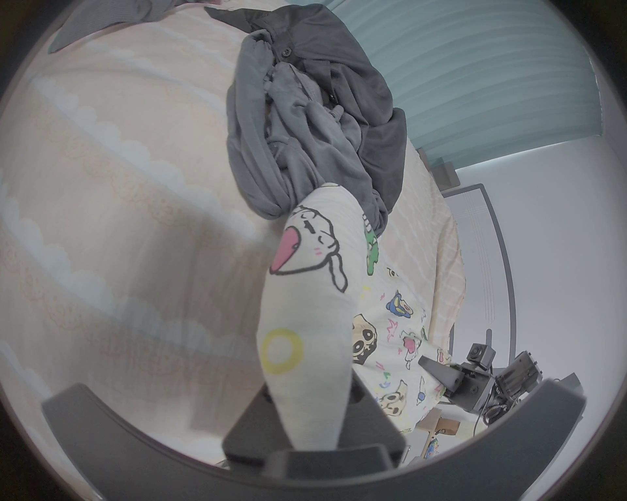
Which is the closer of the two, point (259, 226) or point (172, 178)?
point (172, 178)
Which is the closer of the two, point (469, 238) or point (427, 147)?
point (469, 238)
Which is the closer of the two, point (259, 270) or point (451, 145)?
point (259, 270)
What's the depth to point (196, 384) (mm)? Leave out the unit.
69
